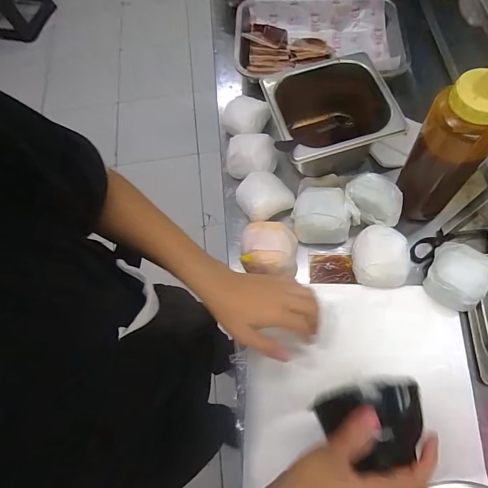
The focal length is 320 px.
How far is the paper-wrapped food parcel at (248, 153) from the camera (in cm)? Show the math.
Endpoints: (225, 156), (277, 156)
Actual size ≈ 8.3 cm
Apparent size = 277 − 225 = 52 px
Depth = focal length × actual size / apparent size = 320 × 8.3 / 52 = 51.1 cm
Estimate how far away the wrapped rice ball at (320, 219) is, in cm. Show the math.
Endpoints: (291, 212), (355, 212)
Actual size ≈ 9.5 cm
Apparent size = 355 − 291 = 64 px
Depth = focal length × actual size / apparent size = 320 × 9.5 / 64 = 47.5 cm
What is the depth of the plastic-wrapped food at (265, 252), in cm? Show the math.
Endpoints: (240, 248), (297, 248)
Actual size ≈ 8.2 cm
Apparent size = 297 − 240 = 57 px
Depth = focal length × actual size / apparent size = 320 × 8.2 / 57 = 46.0 cm
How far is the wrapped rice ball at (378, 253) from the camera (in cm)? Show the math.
Endpoints: (381, 225), (381, 289)
Actual size ≈ 9.0 cm
Apparent size = 289 − 225 = 64 px
Depth = focal length × actual size / apparent size = 320 × 9.0 / 64 = 45.0 cm
